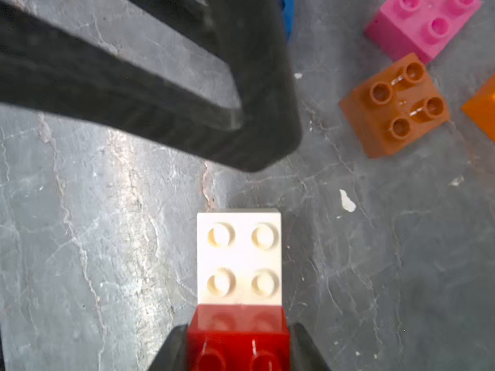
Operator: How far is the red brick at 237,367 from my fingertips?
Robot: 1.0cm
